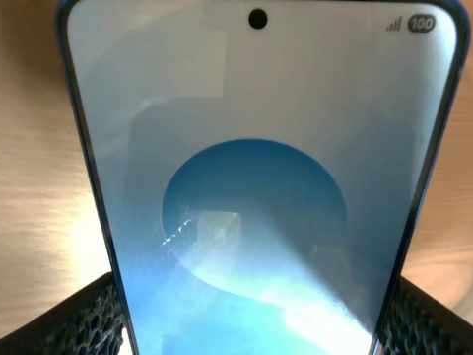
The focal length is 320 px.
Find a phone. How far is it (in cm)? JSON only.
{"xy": [261, 106], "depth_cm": 6.4}
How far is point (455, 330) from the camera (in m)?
0.06
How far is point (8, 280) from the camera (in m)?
0.15
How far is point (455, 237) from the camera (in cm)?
31.5
